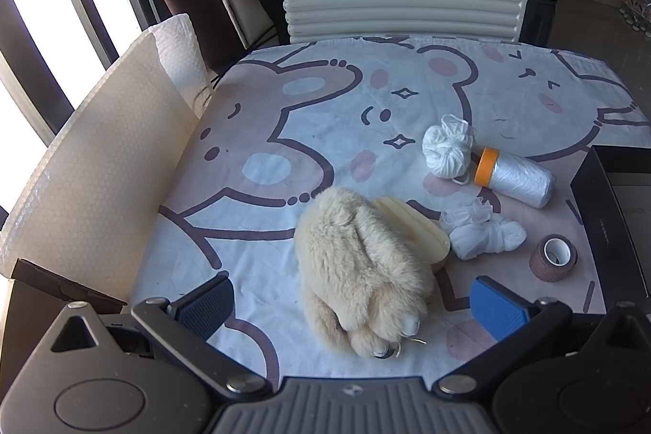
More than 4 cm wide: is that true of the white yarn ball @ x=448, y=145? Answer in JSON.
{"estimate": true}
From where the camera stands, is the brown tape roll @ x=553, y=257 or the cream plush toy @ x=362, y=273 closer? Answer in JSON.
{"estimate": "cream plush toy"}
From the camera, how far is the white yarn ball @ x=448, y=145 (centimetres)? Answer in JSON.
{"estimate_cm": 37}
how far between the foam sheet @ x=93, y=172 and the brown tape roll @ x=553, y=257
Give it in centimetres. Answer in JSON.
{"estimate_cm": 51}
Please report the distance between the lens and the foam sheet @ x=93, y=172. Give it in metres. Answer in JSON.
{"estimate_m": 0.34}
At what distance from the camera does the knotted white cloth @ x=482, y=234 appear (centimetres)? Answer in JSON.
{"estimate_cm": 31}
